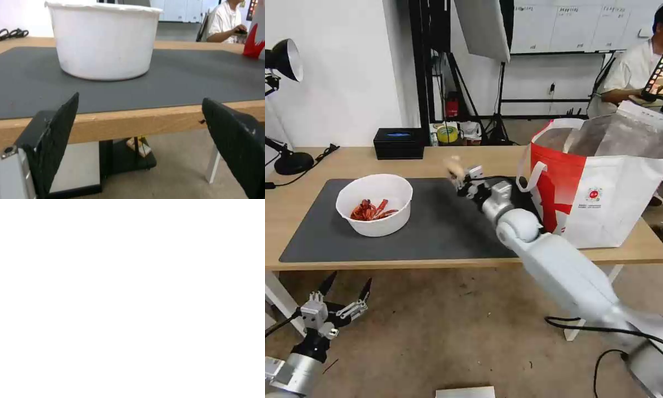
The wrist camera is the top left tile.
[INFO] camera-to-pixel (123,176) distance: 47.2 in
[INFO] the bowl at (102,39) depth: 10.1 in
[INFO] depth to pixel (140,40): 11.3 in
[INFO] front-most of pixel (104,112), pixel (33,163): pixel (33,163)
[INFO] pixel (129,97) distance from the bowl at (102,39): 3.2 in
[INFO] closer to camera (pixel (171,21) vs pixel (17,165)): pixel (17,165)
